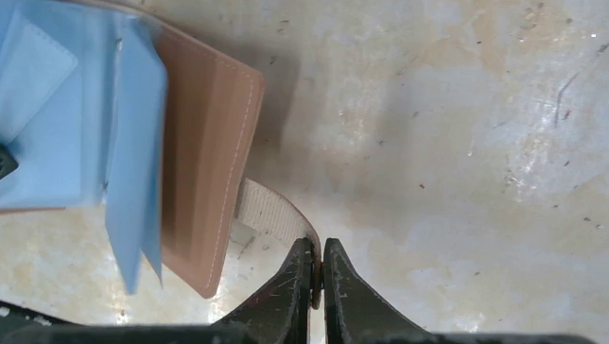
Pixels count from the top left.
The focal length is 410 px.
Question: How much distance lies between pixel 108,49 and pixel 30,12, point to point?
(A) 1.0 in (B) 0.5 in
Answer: A

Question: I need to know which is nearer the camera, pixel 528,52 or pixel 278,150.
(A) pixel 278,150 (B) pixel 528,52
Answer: B

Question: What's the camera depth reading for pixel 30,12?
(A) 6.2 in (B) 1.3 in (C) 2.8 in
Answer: A

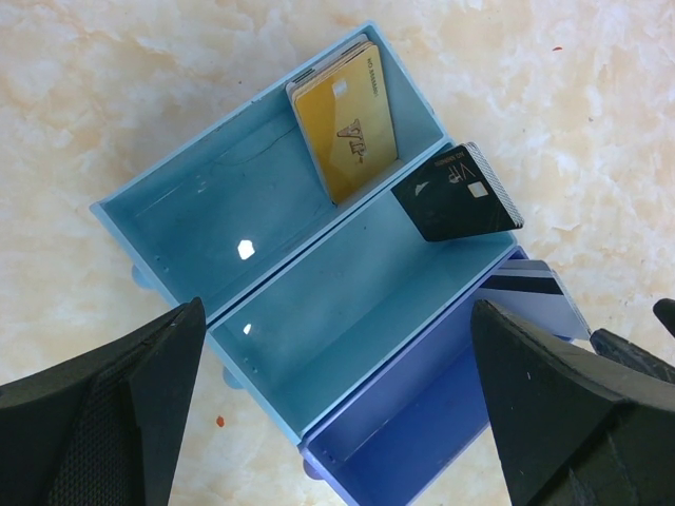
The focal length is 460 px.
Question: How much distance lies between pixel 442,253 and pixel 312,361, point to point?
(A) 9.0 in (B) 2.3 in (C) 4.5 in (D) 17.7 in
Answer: C

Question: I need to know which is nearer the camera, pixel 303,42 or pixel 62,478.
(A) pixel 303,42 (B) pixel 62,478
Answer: B

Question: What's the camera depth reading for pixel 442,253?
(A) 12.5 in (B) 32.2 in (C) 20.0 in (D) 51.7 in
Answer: A

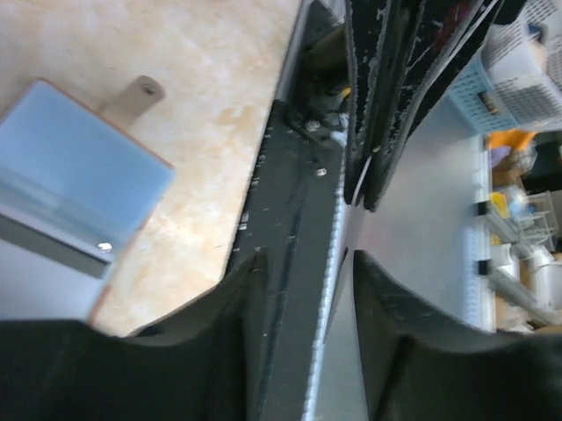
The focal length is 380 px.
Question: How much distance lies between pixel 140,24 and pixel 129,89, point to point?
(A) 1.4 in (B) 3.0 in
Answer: B

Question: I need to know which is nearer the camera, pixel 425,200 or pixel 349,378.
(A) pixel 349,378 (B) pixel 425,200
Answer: A

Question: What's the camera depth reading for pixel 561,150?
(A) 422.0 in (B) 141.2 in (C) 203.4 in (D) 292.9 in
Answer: B

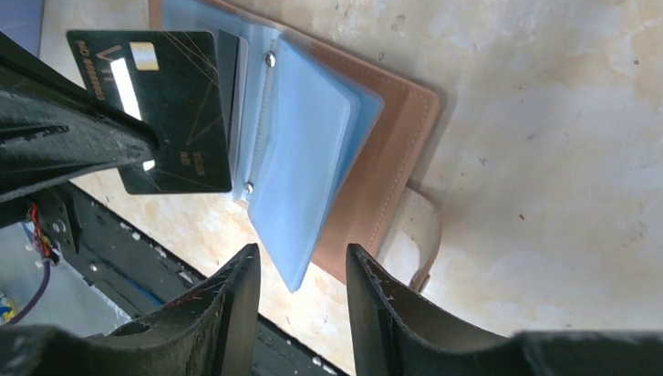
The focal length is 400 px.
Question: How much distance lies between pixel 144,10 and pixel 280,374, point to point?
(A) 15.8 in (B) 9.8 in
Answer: B

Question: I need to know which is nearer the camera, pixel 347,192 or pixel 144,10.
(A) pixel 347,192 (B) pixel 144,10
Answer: A

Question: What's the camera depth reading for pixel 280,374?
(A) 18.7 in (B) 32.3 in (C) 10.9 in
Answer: C

